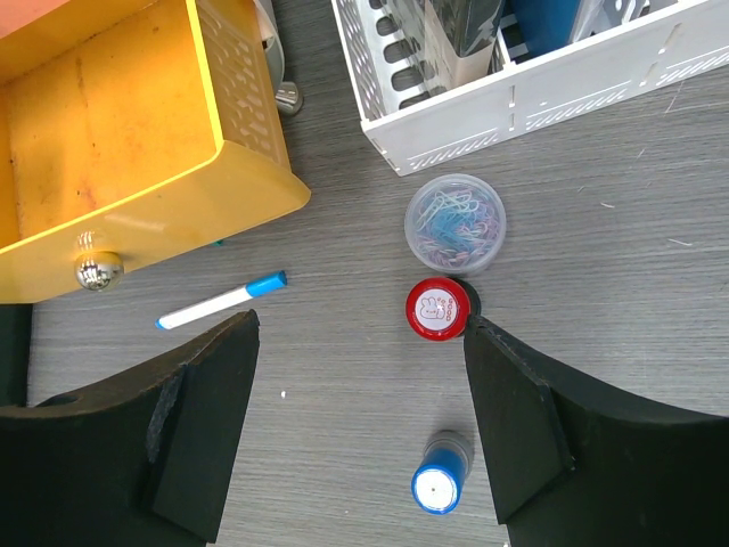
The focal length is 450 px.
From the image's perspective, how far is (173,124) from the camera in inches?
10.71

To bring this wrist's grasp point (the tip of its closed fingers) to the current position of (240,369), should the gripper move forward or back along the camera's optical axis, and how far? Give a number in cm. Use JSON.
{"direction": "back", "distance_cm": 1.8}

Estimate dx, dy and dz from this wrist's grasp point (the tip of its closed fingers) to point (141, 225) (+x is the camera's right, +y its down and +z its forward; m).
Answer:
(-0.103, -0.040, 0.059)

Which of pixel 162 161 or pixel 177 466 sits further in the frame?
pixel 162 161

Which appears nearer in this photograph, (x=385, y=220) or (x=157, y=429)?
(x=157, y=429)

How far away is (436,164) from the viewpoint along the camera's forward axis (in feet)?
1.065

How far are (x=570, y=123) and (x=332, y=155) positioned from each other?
0.563 ft

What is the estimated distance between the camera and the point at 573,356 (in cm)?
28.7

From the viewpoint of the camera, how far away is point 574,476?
0.072 meters

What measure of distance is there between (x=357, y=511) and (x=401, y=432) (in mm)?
67

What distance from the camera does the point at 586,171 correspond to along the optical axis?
29.3 cm

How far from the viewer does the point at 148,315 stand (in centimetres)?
38.9

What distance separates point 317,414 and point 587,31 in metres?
0.294

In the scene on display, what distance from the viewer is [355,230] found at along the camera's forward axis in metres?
0.338

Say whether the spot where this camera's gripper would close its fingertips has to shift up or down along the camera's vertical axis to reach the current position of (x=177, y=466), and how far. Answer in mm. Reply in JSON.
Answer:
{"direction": "down", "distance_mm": 21}

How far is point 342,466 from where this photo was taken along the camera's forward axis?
1.072 ft

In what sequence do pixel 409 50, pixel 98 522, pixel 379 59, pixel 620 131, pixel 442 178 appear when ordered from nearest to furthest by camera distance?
pixel 98 522
pixel 442 178
pixel 620 131
pixel 409 50
pixel 379 59

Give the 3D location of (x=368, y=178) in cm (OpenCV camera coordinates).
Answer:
(0.2, -7.2, 33.8)

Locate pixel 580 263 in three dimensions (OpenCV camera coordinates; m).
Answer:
(0.140, -0.006, 0.290)

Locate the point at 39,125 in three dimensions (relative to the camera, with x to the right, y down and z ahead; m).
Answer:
(-0.228, -0.102, 0.308)

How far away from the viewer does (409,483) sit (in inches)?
12.26

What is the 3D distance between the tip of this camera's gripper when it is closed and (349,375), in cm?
19.0

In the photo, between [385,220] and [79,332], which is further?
[79,332]

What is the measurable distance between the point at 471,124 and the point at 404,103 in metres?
0.078

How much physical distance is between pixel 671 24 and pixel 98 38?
341mm

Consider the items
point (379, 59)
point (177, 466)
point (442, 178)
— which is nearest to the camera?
point (177, 466)

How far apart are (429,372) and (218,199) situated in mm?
188
